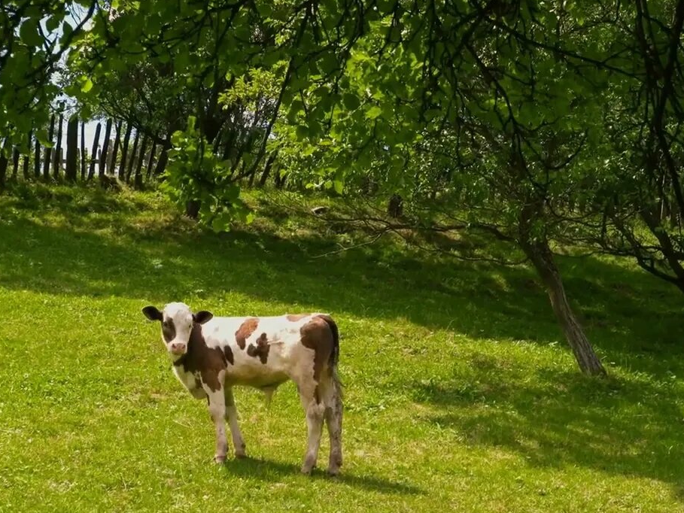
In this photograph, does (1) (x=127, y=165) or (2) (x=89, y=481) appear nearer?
(2) (x=89, y=481)

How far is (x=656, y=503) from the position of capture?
30.5 ft

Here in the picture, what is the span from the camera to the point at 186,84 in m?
6.18

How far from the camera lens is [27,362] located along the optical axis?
13.5 m

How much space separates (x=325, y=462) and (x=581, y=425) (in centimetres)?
457

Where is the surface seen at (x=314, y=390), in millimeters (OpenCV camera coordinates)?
(-280, 1401, 9204)

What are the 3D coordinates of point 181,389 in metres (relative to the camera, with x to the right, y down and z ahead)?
(-2.33, 1.93, 12.95)

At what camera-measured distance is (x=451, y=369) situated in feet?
50.7

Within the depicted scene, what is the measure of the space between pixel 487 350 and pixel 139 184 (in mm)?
15371

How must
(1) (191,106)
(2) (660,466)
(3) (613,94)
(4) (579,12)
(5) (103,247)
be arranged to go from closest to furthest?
1. (4) (579,12)
2. (3) (613,94)
3. (2) (660,466)
4. (5) (103,247)
5. (1) (191,106)

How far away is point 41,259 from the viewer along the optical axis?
66.6 feet

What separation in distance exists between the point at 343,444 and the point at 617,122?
21.7 ft

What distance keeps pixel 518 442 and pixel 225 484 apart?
457 cm

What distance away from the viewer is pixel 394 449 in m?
10.8

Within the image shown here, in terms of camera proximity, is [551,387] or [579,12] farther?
[551,387]

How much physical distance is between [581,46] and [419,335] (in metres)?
10.8

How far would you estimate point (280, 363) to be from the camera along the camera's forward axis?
932 centimetres

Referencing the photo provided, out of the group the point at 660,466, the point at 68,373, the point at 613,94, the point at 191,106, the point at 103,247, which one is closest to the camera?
the point at 613,94

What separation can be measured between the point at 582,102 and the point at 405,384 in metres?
7.67

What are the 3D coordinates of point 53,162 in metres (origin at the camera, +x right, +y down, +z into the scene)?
(-9.05, -2.94, 28.17)

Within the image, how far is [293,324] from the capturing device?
941cm

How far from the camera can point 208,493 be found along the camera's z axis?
850 cm

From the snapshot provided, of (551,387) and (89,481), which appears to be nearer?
(89,481)
